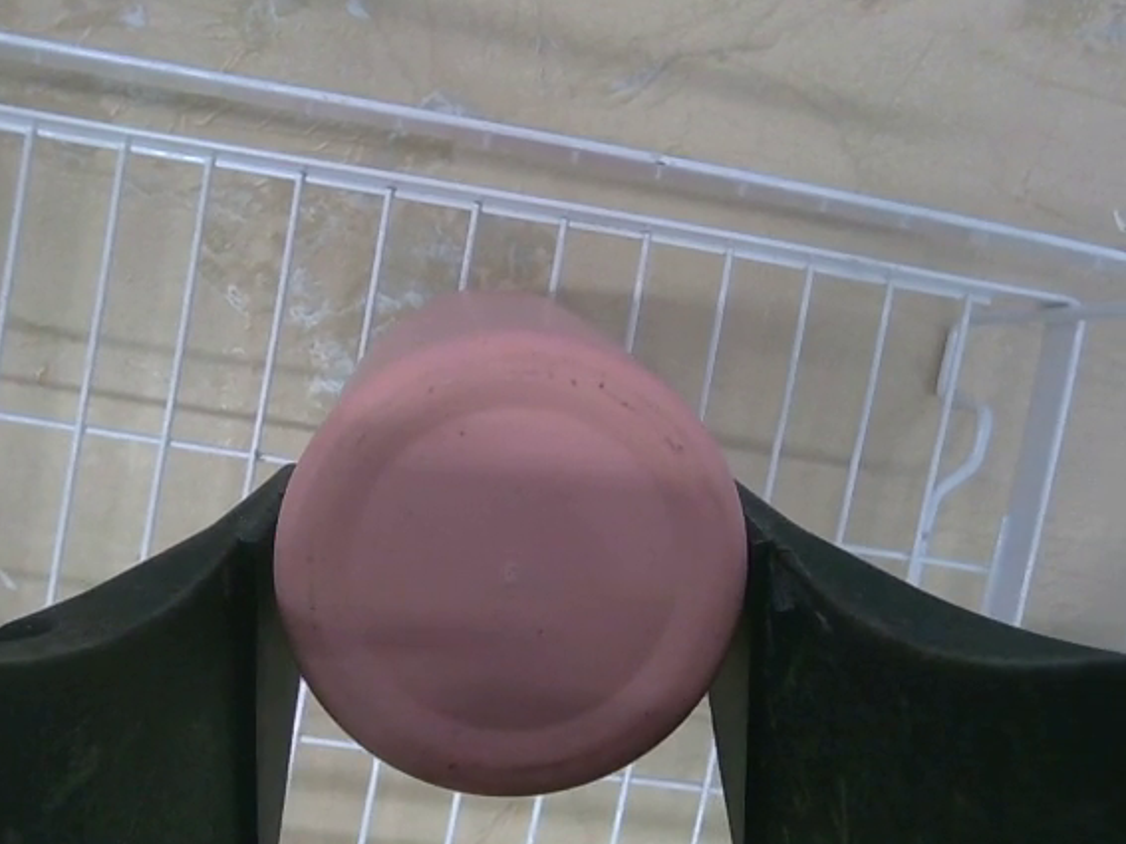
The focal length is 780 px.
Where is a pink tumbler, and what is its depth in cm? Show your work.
Position in the image: (511, 547)
Endpoints: (380, 758), (640, 368)
Apparent span = √((640 - 380)² + (758 - 368)²) = 469 px
Real span ≈ 6.4 cm
Depth = focal length · real span / apparent span = 780 · 6.4 / 469 = 10.6 cm
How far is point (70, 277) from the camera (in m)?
0.27
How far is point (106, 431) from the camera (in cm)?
26.8
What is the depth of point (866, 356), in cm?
29.2
